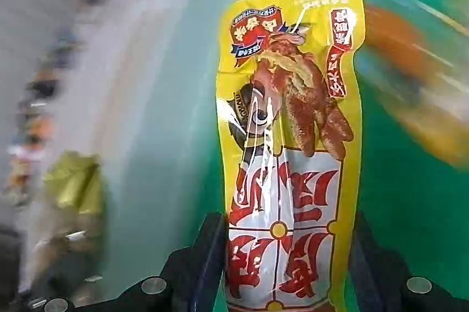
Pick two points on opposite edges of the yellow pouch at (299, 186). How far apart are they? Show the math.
Actual size ≈ 4.3 cm
Endpoints: (225, 193), (358, 182)
Apparent size = sqrt((358 - 225)^2 + (193 - 182)^2) = 133 px
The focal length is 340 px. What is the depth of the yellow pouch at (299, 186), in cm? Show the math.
Distance from the camera = focal length * actual size / apparent size = 340 * 4.3 / 133 = 11.0 cm
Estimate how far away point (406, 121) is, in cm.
23.6
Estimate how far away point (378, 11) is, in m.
0.284
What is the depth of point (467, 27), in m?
0.227
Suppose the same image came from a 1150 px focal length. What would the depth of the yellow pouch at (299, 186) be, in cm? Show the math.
Distance from the camera = focal length * actual size / apparent size = 1150 * 4.3 / 133 = 37.2 cm
